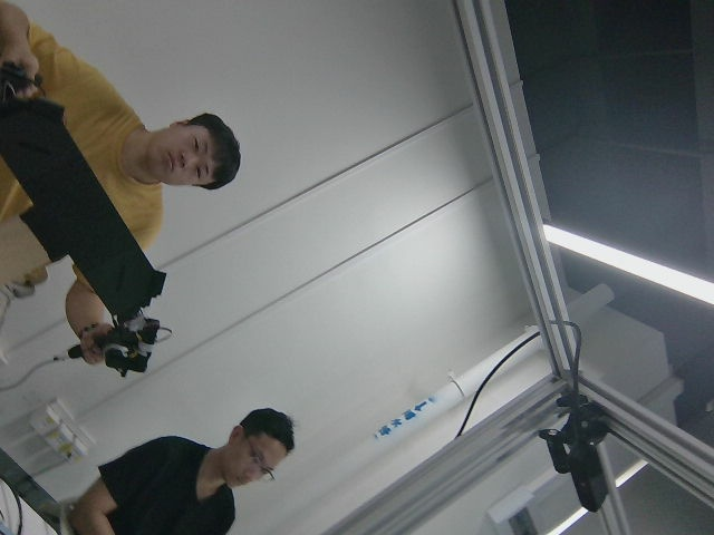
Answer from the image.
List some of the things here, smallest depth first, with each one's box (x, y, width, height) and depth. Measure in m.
- black camera mount: [539, 392, 70, 120]; 0.583 m
- black cloth: [99, 437, 136, 98]; 1.628 m
- white wall socket: [30, 400, 65, 63]; 2.341 m
- white pipe: [374, 284, 240, 157]; 2.770 m

